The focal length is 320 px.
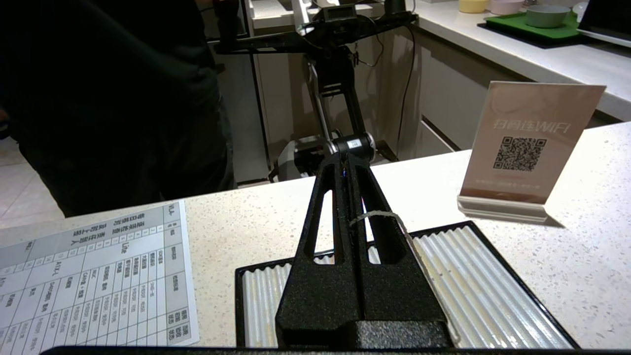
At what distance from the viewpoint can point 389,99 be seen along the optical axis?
165.9cm

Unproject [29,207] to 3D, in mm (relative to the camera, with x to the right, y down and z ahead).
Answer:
(-1565, 139, 1734)

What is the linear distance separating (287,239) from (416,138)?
4.038ft

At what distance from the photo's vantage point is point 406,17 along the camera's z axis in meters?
1.221

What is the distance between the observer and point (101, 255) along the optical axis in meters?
0.366

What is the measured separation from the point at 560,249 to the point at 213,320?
0.365 meters

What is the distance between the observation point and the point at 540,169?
1.184 feet

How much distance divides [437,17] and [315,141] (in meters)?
0.736

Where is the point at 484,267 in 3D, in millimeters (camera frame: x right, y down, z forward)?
(81, 42, 155)

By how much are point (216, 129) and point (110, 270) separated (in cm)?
35.4

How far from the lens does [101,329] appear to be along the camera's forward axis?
295mm

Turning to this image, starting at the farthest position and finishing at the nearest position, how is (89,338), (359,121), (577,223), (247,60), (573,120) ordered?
(247,60)
(359,121)
(577,223)
(573,120)
(89,338)

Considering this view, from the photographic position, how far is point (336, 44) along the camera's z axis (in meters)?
1.137

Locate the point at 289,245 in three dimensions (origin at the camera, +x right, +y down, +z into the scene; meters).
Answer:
(-0.032, 0.073, 0.368)

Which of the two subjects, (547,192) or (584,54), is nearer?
(547,192)

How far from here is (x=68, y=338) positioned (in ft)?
0.951

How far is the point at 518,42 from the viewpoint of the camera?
911 mm

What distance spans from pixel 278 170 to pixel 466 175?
125.6 centimetres

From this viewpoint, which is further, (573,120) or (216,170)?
(216,170)

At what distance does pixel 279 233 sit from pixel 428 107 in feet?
3.704

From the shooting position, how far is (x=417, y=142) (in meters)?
1.468

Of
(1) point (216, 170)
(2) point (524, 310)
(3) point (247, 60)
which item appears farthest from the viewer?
(3) point (247, 60)

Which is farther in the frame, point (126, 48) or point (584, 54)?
point (584, 54)
